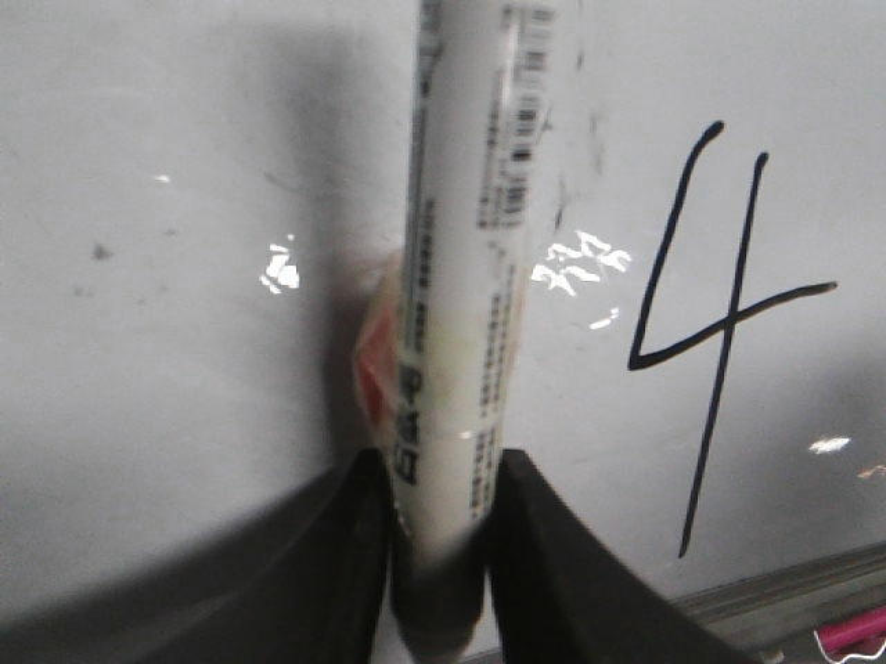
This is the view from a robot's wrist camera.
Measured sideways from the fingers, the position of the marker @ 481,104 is 4 millimeters right.
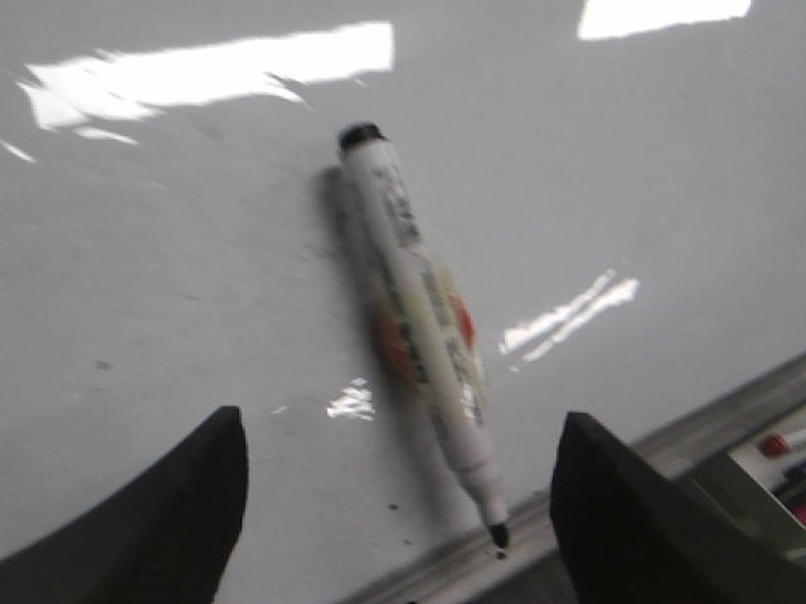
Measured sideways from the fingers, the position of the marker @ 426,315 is 7 millimeters right.
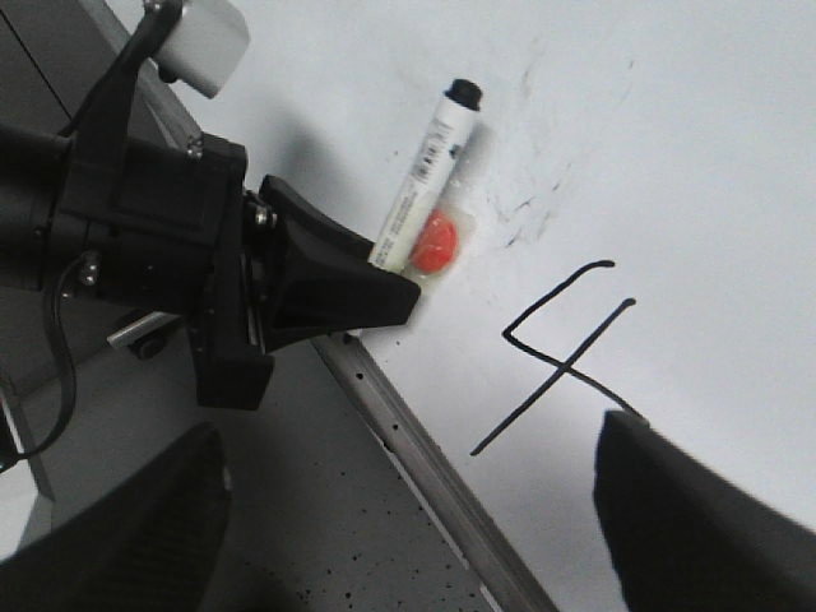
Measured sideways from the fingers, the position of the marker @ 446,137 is 16 millimeters right.
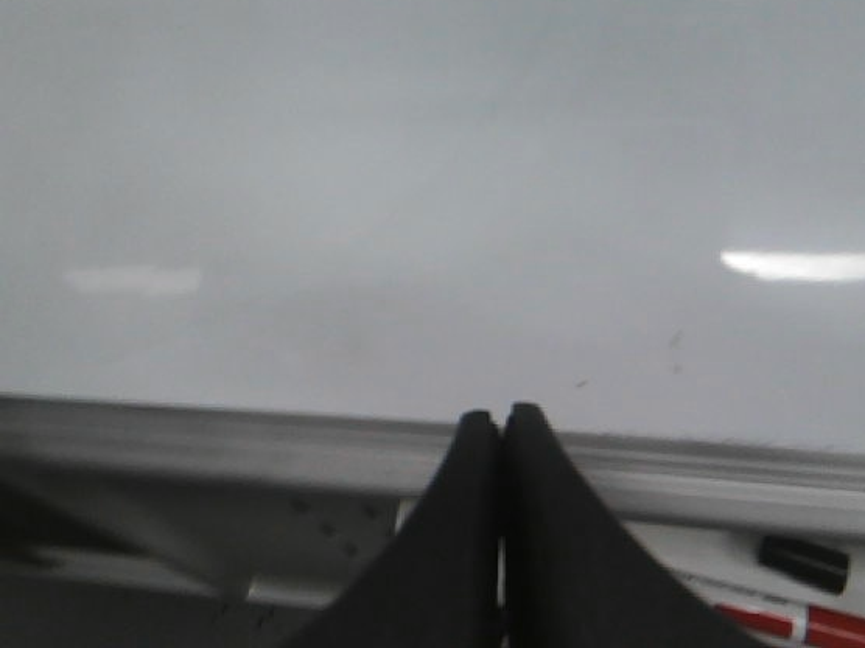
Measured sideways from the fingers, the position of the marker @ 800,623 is 115 millimeters right.
